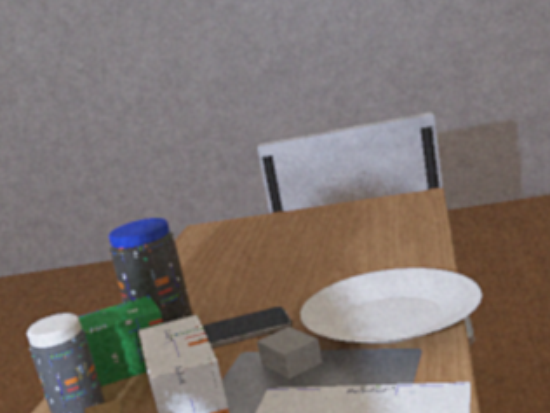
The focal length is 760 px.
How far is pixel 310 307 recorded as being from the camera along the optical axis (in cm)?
97.7

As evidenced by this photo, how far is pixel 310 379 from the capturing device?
32.95 inches

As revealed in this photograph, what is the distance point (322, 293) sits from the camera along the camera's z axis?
1.011 meters

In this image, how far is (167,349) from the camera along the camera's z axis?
0.800 meters

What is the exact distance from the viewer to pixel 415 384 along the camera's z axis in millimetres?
789

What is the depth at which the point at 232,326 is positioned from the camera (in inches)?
39.20

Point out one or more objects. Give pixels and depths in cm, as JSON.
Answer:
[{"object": "jar", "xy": [150, 267], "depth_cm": 97.8}, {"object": "phone", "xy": [248, 326], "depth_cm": 98.6}]

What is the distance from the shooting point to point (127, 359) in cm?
91.3
